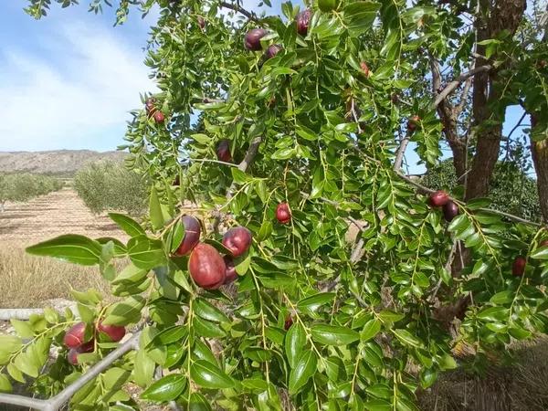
Checking the surface at 178,319 against the green leaf near 69,249, the farther from the camera turns out to be the surface at 178,319.
Relative to the surface at 68,252, the surface at 248,283 is further back by 9 cm.
Between the green leaf near 69,249 and the ripe dark red fruit near 206,267, the distance is 10 cm.
The z-distance from the camera to the ripe dark red fruit near 206,267 is 38 cm.
